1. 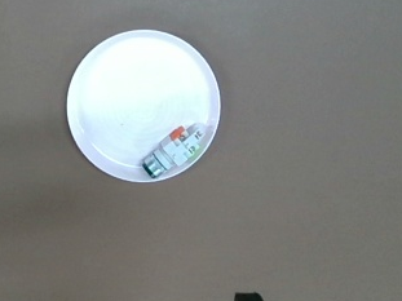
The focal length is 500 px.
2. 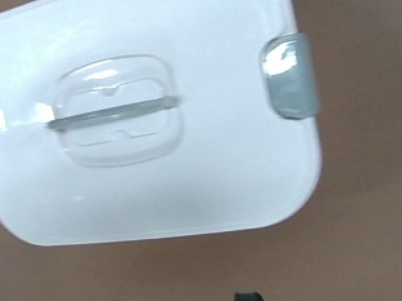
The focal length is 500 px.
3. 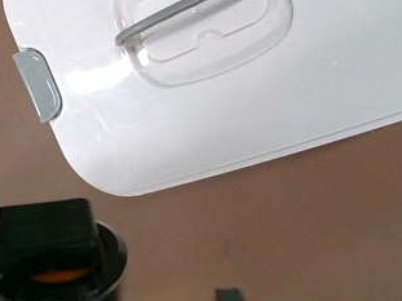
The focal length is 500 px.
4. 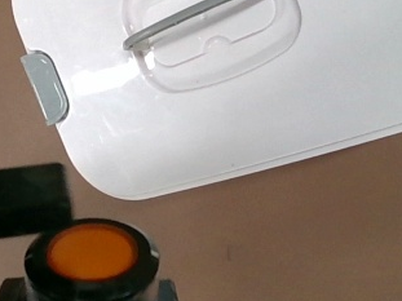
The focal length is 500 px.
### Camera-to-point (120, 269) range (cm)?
Looks like 12.5 cm.

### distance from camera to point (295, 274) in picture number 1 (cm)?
Somewhere near 68.5 cm.

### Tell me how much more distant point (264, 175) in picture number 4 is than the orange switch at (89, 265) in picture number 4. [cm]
Just about 42.0 cm.

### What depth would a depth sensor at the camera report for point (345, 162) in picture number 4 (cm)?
Maybe 51.5 cm.

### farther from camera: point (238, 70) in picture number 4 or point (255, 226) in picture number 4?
Point (255, 226) in picture number 4 is further away.

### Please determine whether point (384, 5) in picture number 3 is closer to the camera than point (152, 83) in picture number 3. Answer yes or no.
Yes

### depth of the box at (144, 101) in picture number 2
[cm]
Somewhere near 44.0 cm.

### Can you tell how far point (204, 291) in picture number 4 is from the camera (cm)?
It's about 60.9 cm away.

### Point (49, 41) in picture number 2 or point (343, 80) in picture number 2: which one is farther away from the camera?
Point (343, 80) in picture number 2, it's more distant.

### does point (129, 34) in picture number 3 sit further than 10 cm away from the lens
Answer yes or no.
Yes

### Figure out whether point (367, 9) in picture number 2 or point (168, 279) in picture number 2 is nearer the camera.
Point (367, 9) in picture number 2.

